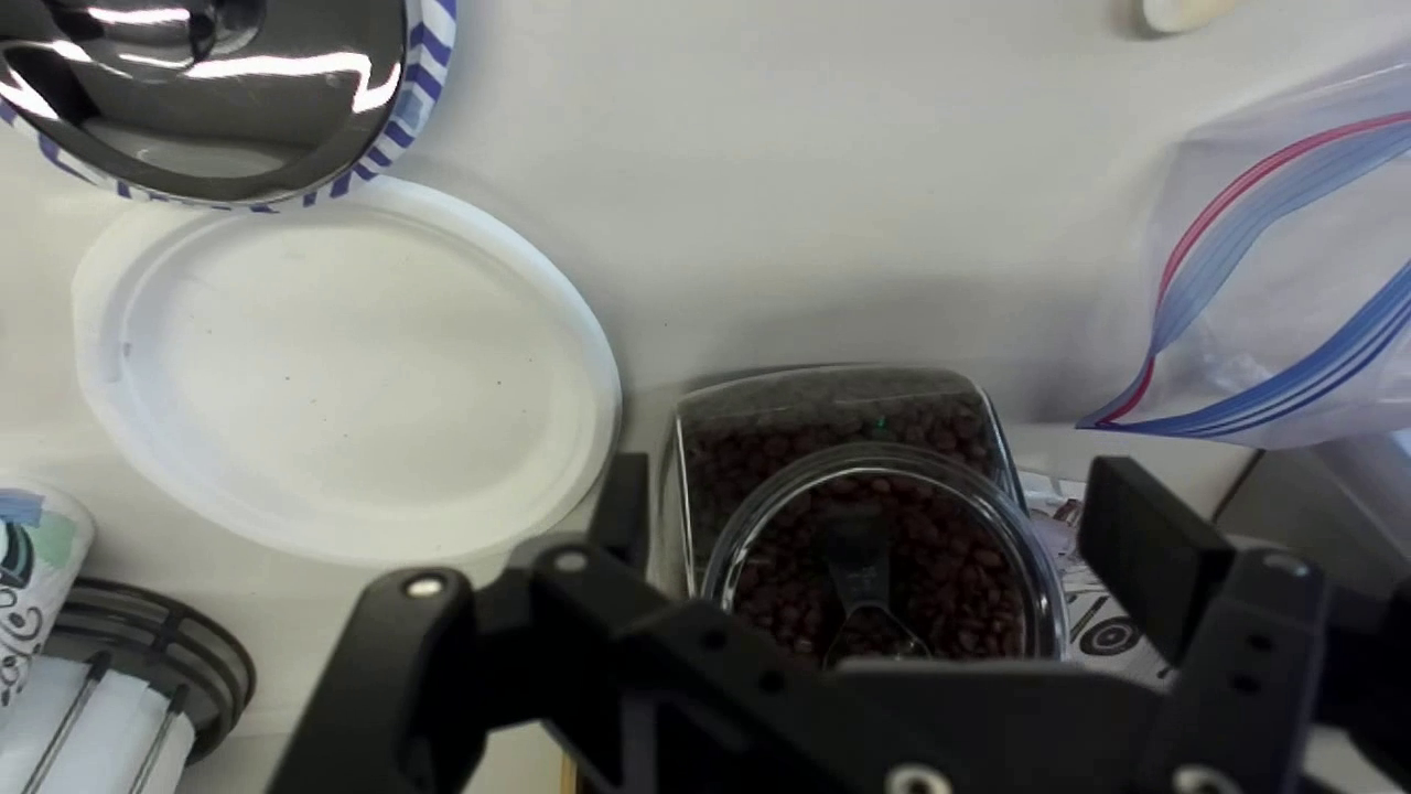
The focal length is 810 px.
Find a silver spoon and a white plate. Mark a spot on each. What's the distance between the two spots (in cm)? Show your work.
Silver spoon: at (862, 582), depth ≈ 29.9 cm
White plate: at (353, 364), depth ≈ 36.6 cm
Gap in the image plane ≈ 23.3 cm
Depth gap = 36.6 − 29.9 = 6.7 cm
Total distance = √(gap in the image plane² + depth gap²) = √(23.3² + 6.7²) = 24.2 cm
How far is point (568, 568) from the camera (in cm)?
11.3
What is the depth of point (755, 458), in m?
0.300
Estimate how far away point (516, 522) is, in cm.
41.6
